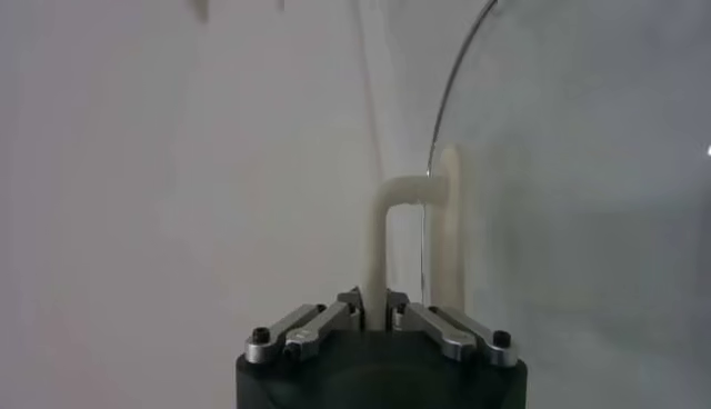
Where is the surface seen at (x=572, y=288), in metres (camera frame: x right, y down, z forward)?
(0.118, 0.045, 0.198)

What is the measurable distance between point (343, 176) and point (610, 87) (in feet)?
1.427

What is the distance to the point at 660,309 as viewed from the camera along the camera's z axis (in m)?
0.151

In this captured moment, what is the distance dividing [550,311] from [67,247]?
0.612 meters

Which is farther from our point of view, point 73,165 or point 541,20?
point 73,165

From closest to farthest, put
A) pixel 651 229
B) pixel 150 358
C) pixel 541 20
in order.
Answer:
pixel 651 229
pixel 541 20
pixel 150 358

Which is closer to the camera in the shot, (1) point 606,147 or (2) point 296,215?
(1) point 606,147

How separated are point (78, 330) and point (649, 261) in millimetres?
651

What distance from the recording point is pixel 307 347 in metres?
0.149

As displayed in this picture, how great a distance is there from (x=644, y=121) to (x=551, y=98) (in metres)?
0.054

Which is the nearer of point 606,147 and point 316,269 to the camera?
point 606,147

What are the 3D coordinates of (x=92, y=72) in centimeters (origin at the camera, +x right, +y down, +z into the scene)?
(-39.4, -19.8, 53.9)

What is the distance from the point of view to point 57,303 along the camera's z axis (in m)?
0.513

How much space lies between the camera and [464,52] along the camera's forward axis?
27.5 cm

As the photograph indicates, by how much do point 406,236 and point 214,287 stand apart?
0.291m

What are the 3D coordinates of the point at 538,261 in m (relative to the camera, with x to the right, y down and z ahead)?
(0.111, 0.034, 0.224)

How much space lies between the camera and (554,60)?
0.188 m

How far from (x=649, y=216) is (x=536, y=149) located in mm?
74

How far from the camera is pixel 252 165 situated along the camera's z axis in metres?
0.558

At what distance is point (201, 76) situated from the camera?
55.6 cm

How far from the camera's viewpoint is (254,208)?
1.818ft

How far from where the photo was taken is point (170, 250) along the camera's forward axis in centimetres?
53.5

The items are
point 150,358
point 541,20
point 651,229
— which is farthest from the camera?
point 150,358
